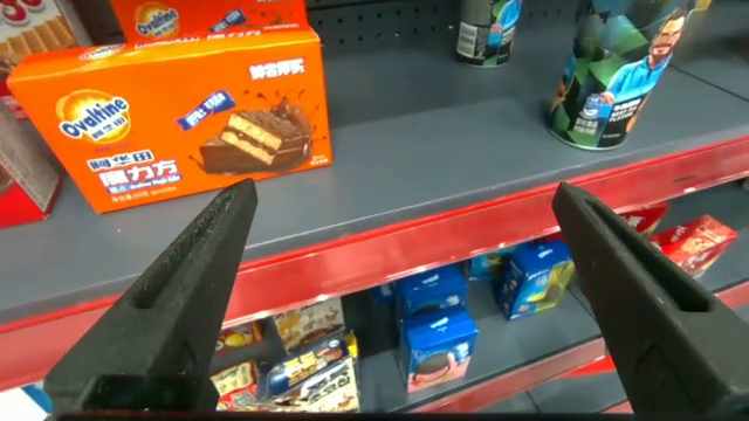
How wide is the orange cake box near (176, 117), so I know how far to open the claw? Give it in inches. Round it.
4 inches

What depth would a depth sensor at the camera report for the orange cake box near (176, 117)? Give it in inches. Round it.
9 inches

